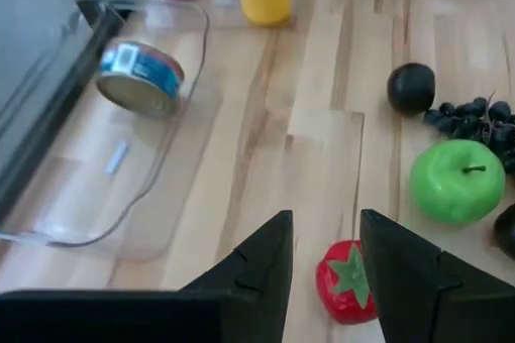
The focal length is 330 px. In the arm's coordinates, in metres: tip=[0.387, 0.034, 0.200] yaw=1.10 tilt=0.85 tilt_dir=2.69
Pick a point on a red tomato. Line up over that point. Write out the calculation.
Red tomato: pixel (341, 281)
Spot straight below the gripper: (317, 291)
Error right in the picture ≈ 0.018 m
Error up in the picture ≈ 0.004 m
Picture right, in the arm's axes = (cos(yaw), sin(yaw)) = (cos(1.10), sin(1.10)) = (0.454, 0.891)
Picture up, in the arm's axes = (-sin(yaw), cos(yaw)) = (-0.891, 0.454)
Move = error right × picture right + error up × picture up = 0.018 × (0.454, 0.891) + 0.004 × (-0.891, 0.454) = (0.005, 0.018) m
Target = tip + move = (0.387, 0.034) + (0.005, 0.018) = (0.392, 0.052) m
Distance to move = √(0.005² + 0.018²) = 0.019 m
Already lined up (within 0.02 m)? 0.019 < 0.02, so yes
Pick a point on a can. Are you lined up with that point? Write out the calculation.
Can: pixel (139, 80)
Spot straight below the gripper: (317, 291)
Error right in the picture ≈ -0.173 m
Error up in the picture ≈ 0.195 m
Picture right, in the arm's axes = (cos(yaw), sin(yaw)) = (cos(1.10), sin(1.10)) = (0.454, 0.891)
Picture up, in the arm's axes = (-sin(yaw), cos(yaw)) = (-0.891, 0.454)
Move = error right × picture right + error up × picture up = -0.173 × (0.454, 0.891) + 0.195 × (-0.891, 0.454) = (-0.252, -0.066) m
Target = tip + move = (0.387, 0.034) + (-0.252, -0.066) = (0.135, -0.032) m
Distance to move = √((-0.252)² + (-0.066)²) = 0.260 m
Lined up (within 0.02 m)? 0.260 ≥ 0.02, so no
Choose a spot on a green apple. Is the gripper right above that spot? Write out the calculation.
Green apple: pixel (455, 181)
Spot straight below the gripper: (317, 291)
Error right in the picture ≈ 0.121 m
Error up in the picture ≈ 0.085 m
Picture right, in the arm's axes = (cos(yaw), sin(yaw)) = (cos(1.10), sin(1.10)) = (0.454, 0.891)
Picture up, in the arm's axes = (-sin(yaw), cos(yaw)) = (-0.891, 0.454)
Move = error right × picture right + error up × picture up = 0.121 × (0.454, 0.891) + 0.085 × (-0.891, 0.454) = (-0.021, 0.146) m
Target = tip + move = (0.387, 0.034) + (-0.021, 0.146) = (0.366, 0.180) m
Distance to move = √((-0.021)² + 0.146²) = 0.148 m
Lined up (within 0.02 m)? 0.148 ≥ 0.02, so no
